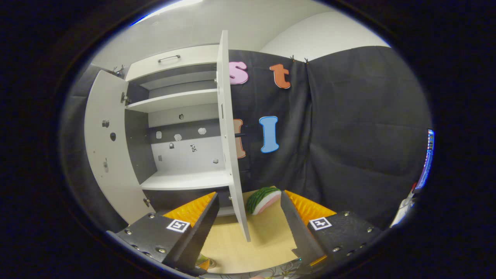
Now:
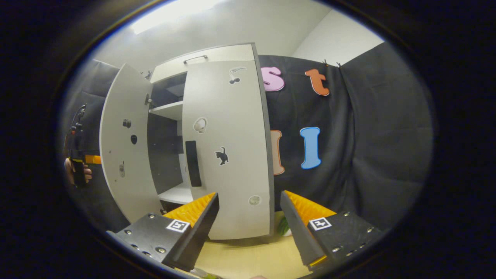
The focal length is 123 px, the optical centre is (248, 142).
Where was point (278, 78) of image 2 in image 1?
[243, 72]
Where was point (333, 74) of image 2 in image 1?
[297, 69]
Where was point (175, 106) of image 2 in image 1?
[149, 102]
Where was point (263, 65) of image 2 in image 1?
[231, 60]
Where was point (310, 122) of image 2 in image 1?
[269, 112]
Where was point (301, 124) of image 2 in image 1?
[261, 113]
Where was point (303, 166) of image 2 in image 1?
[262, 150]
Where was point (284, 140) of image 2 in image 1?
[245, 127]
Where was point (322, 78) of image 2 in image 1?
[286, 72]
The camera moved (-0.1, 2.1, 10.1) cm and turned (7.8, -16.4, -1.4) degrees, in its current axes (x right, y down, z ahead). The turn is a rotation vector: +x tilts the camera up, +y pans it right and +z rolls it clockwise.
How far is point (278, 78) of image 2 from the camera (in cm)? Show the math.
Same point in image 1: (243, 72)
Lens distortion: too large to triangulate
Estimated depth ≈ 72.4 cm
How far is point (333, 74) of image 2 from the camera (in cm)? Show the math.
Same point in image 1: (297, 69)
Lens distortion: too large to triangulate
Estimated depth ≈ 72.7 cm
